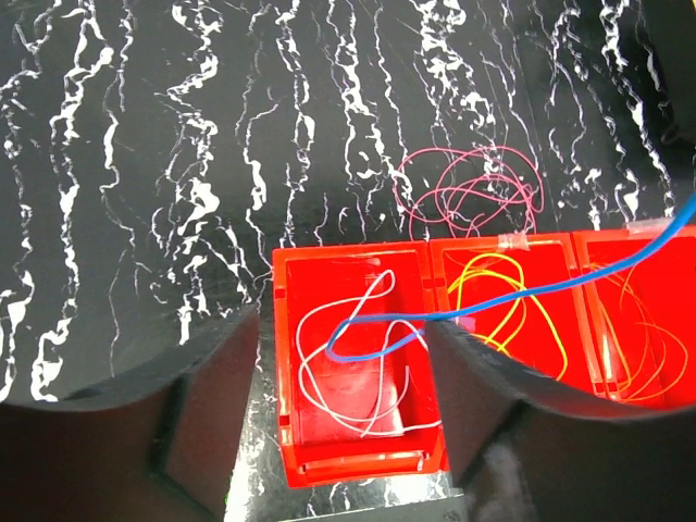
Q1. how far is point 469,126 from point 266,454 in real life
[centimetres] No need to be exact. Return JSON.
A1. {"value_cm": 38}

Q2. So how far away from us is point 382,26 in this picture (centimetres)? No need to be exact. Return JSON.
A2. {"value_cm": 48}

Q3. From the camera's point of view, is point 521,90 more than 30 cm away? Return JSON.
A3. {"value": true}

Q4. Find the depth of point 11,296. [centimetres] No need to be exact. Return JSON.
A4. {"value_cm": 37}

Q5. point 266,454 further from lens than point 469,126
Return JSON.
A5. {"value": false}

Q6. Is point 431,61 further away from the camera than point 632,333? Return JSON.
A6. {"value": true}

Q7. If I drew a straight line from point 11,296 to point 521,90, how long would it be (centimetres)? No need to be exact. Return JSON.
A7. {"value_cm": 55}

